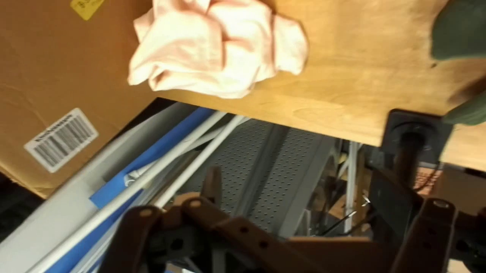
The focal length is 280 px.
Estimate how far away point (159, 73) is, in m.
0.376
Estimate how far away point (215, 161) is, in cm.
121.0
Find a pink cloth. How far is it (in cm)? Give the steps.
Position in the image: (218, 44)
Endpoints: (136, 49), (307, 49)
Span in the image = 307 − 136 = 171 px
Real span ≈ 22.3 cm
Depth = focal length × real span / span in the image = 280 × 22.3 / 171 = 36.5 cm
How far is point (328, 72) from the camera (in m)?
0.387
